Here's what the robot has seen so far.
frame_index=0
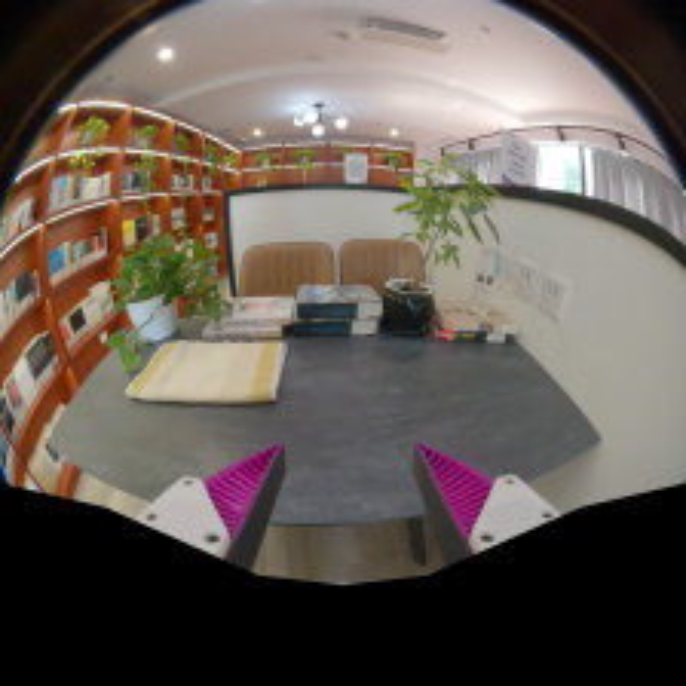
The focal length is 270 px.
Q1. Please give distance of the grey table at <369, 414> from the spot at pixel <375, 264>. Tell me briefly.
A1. Best guess: 36.5 inches.

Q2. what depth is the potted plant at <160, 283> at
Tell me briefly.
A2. Close to 21.7 inches.

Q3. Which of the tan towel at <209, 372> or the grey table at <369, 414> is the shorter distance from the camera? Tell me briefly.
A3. The grey table.

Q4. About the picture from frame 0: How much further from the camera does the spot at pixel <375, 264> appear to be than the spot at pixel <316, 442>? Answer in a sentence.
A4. My estimate is 33.1 inches.

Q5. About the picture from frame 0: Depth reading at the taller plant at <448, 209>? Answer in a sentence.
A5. It's 22.5 inches away.

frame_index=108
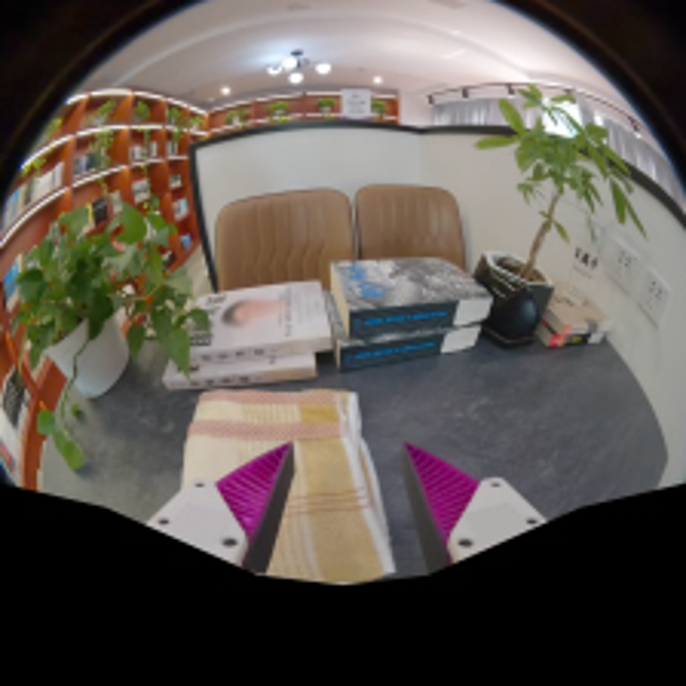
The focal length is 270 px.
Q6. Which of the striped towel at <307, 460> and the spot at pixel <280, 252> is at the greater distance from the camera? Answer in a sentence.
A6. I think the spot at pixel <280, 252>.

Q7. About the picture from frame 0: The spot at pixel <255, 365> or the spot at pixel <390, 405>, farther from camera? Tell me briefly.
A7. The spot at pixel <255, 365>, I'd say.

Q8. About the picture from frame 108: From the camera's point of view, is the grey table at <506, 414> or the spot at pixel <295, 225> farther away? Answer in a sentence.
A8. I think the spot at pixel <295, 225>.

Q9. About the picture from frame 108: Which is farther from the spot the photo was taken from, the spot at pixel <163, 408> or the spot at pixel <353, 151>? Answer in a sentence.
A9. That's the spot at pixel <353, 151>.

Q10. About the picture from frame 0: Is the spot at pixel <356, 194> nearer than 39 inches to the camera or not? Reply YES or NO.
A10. NO

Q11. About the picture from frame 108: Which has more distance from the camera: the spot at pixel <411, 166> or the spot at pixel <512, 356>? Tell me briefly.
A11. Probably the spot at pixel <411, 166>.

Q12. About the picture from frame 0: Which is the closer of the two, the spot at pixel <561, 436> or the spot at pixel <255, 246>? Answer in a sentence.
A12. It's the spot at pixel <561, 436>.

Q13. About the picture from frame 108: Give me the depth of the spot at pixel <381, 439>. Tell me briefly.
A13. 10.5 inches.

